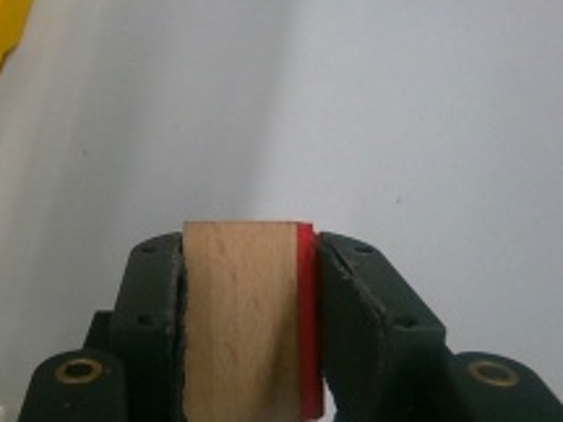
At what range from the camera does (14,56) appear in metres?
0.241

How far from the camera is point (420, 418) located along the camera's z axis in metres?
0.076

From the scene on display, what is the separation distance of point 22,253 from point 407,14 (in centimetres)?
18.9

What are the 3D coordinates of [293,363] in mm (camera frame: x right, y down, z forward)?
(2, 24, 89)

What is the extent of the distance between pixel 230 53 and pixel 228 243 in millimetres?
170

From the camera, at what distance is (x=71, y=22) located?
9.73 inches

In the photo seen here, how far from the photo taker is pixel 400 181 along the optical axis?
0.230 m

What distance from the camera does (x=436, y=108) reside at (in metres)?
0.240

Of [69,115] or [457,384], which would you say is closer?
[457,384]

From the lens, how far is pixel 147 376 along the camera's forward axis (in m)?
0.070

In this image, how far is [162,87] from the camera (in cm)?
23.9

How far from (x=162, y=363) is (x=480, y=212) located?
182mm

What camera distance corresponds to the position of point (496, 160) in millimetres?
234

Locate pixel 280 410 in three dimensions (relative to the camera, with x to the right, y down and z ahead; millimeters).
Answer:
(0, 31, 87)

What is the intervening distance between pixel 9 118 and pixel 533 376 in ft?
0.738

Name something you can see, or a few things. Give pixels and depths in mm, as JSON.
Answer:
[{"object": "small wooden block", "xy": [241, 324], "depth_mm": 88}]

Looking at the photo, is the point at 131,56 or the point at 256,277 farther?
the point at 131,56

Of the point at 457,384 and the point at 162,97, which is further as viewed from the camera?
the point at 162,97
